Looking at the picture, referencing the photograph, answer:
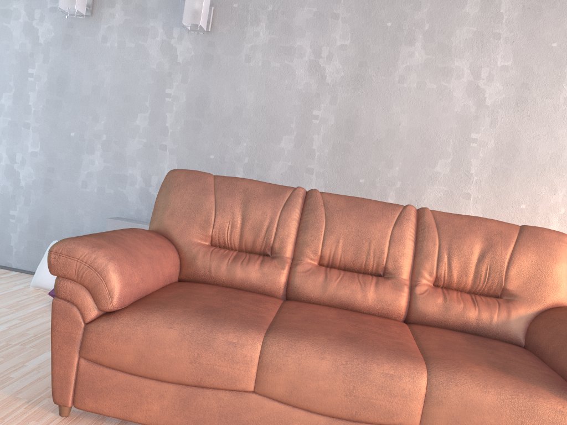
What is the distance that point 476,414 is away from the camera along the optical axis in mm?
1566

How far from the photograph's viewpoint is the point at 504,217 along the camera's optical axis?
322 cm

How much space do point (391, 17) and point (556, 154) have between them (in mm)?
1390

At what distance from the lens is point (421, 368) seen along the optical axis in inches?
64.7

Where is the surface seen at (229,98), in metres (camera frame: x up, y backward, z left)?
(0.79, -3.41, 0.37)

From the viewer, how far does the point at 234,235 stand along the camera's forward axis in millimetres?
2386

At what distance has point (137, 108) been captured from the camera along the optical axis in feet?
11.5

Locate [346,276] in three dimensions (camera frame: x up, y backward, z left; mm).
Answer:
(-297, -2263, -290)

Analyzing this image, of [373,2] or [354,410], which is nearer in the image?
[354,410]

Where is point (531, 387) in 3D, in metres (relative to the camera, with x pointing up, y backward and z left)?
(-0.57, -1.60, -0.81)

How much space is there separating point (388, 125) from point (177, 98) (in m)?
1.48

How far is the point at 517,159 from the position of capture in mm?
3189

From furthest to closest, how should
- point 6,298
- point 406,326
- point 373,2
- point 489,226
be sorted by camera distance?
point 373,2 → point 6,298 → point 489,226 → point 406,326

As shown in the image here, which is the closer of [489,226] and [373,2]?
[489,226]

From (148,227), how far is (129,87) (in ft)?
3.34

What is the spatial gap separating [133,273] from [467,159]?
2320mm

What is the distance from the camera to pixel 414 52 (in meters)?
3.24

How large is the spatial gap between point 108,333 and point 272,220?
0.94 metres

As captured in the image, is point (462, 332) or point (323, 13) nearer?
point (462, 332)

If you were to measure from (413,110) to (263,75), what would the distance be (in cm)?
104

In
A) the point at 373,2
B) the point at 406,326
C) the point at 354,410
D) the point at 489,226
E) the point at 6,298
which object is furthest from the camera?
the point at 373,2

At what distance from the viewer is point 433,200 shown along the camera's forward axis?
327 centimetres

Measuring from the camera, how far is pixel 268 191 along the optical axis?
2460 mm
